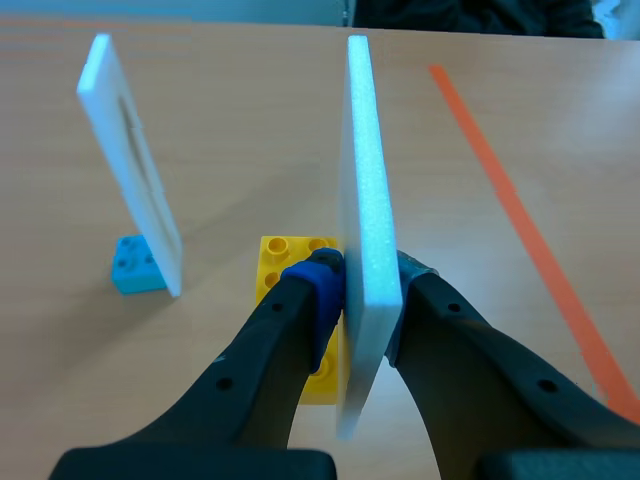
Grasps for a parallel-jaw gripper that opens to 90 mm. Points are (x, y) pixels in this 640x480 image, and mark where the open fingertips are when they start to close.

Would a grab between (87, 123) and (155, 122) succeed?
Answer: Yes

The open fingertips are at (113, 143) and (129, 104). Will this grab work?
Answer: No

